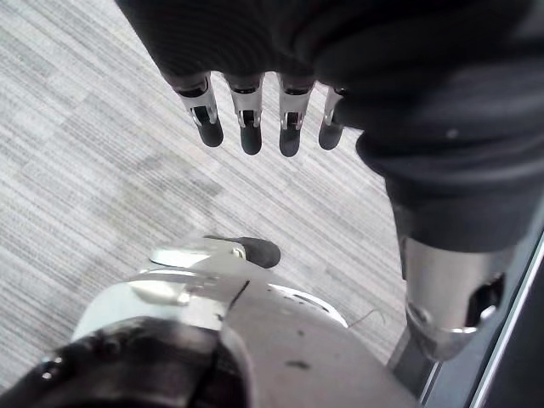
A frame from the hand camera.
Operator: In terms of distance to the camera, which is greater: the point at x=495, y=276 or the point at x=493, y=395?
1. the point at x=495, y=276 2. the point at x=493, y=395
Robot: 2
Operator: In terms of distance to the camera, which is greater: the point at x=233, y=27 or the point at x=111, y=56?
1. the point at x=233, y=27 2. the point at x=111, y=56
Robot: 2
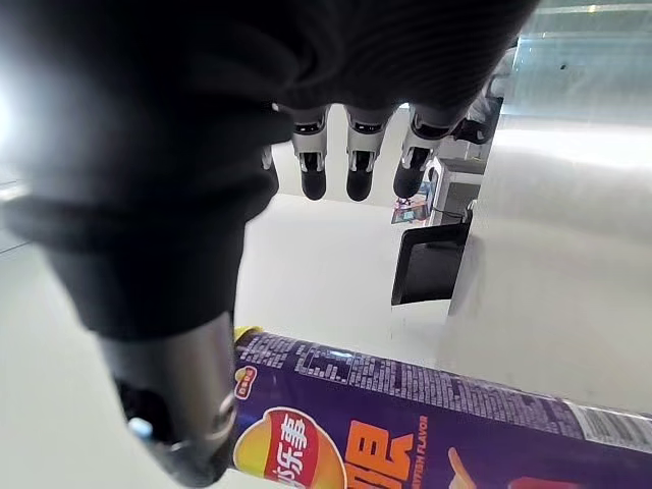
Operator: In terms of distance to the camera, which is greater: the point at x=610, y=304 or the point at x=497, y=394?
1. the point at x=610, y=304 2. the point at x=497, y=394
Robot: 1
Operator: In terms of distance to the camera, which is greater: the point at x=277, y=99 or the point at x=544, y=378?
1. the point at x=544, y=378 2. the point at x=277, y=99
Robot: 1
